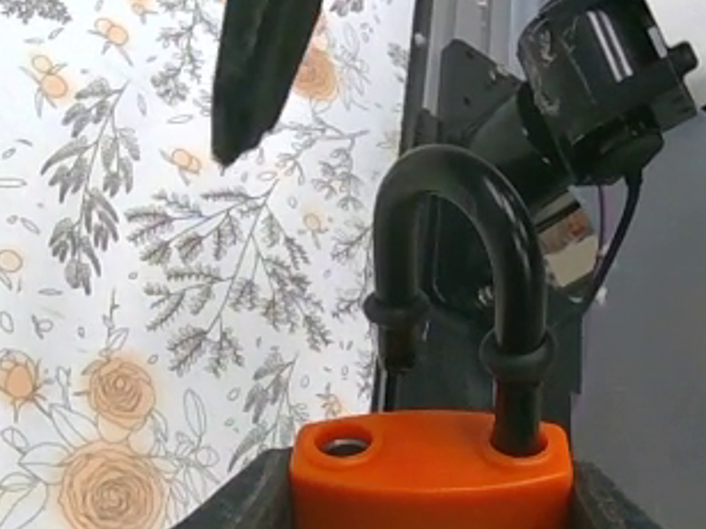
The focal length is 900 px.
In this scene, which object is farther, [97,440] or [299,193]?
[299,193]

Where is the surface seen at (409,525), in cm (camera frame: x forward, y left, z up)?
(12.6, -0.8, -3.8)

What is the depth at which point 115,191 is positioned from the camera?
40.0 centimetres

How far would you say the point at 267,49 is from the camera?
98 mm

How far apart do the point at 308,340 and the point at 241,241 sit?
0.054 meters

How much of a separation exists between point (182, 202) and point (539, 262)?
0.314 m

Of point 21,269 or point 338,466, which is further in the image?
point 21,269

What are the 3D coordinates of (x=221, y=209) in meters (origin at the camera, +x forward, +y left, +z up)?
(0.427, 0.060, 0.024)

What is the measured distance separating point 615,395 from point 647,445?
38 mm

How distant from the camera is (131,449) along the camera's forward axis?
349 millimetres

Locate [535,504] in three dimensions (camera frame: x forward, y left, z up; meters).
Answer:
(0.125, -0.026, -0.035)

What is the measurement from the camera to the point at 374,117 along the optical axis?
0.517 metres

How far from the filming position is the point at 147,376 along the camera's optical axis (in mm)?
367

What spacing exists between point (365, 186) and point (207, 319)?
13.3cm

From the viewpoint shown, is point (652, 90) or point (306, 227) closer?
point (652, 90)

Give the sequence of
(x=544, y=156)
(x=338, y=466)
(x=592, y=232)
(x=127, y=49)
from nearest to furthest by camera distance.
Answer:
(x=338, y=466)
(x=127, y=49)
(x=544, y=156)
(x=592, y=232)

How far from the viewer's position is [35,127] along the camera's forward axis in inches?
15.44

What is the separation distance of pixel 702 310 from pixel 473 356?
0.810 feet

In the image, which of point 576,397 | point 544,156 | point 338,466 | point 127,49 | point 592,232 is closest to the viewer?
point 338,466

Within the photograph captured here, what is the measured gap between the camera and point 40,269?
0.363 meters

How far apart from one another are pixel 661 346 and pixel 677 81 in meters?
0.234

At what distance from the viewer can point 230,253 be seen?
16.47 inches

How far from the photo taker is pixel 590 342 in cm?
54.2
